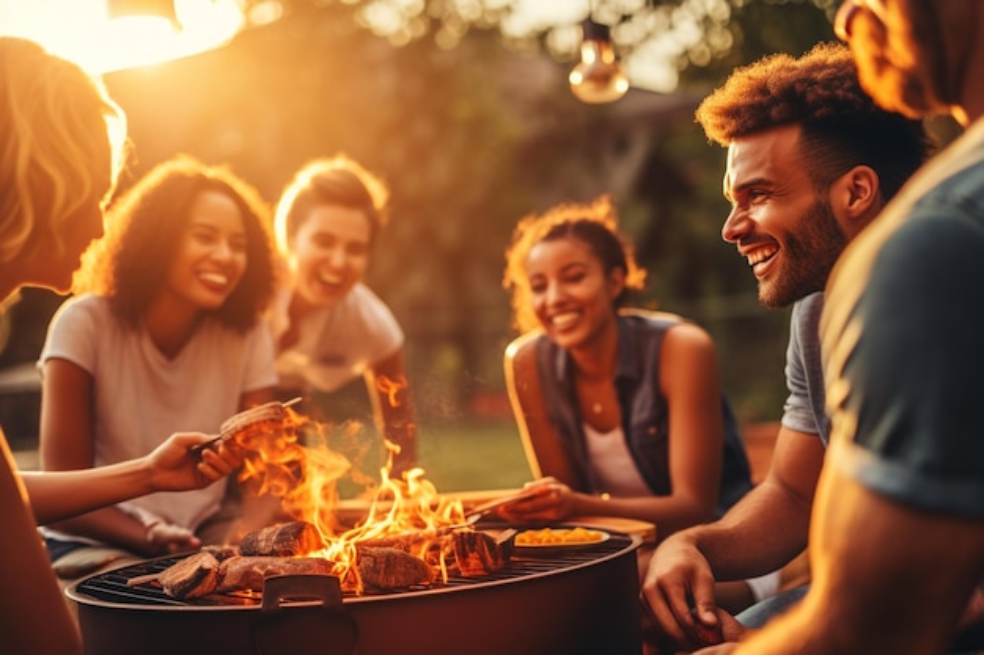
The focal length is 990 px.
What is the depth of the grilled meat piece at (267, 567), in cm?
231.4
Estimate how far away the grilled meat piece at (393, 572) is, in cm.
231.6
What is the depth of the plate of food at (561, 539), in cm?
284.2
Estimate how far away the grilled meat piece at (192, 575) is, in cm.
230.5
